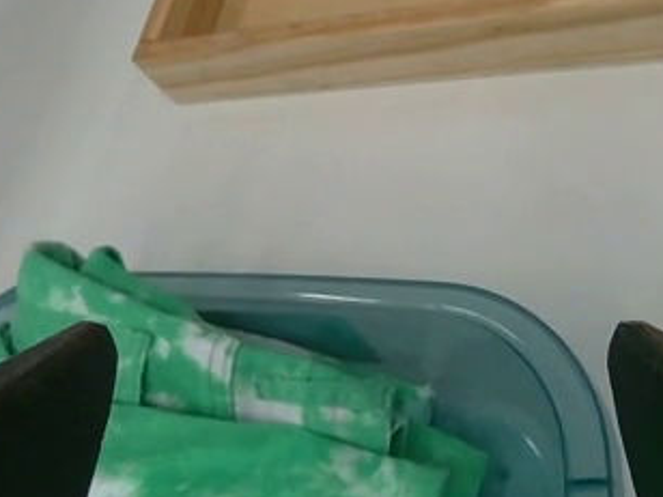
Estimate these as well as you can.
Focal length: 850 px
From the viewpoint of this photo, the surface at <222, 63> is 54.7 centimeters away.
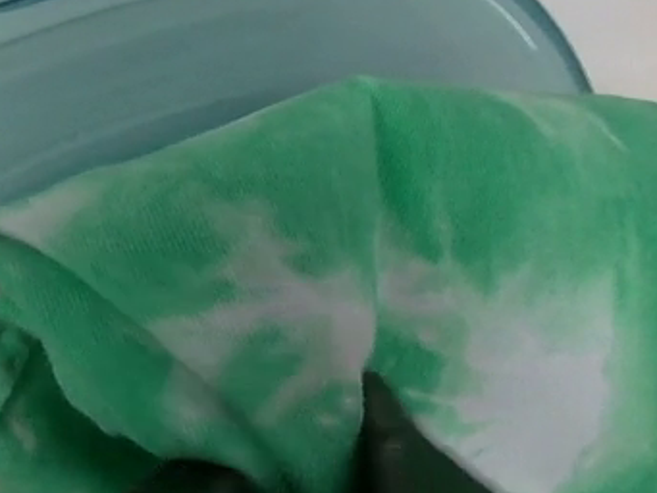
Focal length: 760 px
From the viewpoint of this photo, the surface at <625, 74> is 34.9 centimeters away.
